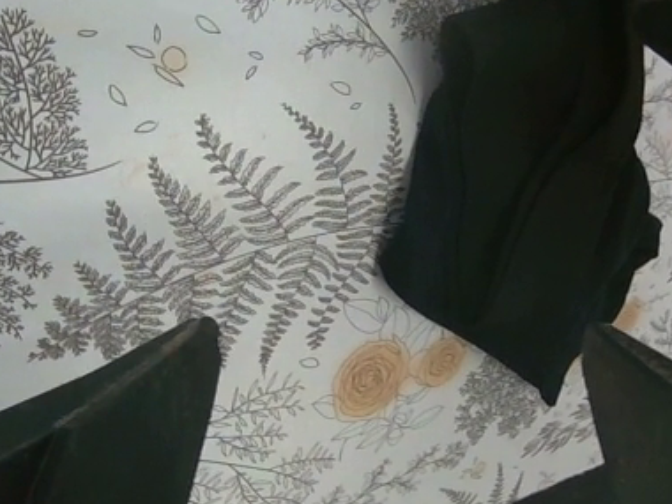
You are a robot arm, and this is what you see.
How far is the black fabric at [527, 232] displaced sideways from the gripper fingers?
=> Right by 5.1 centimetres.
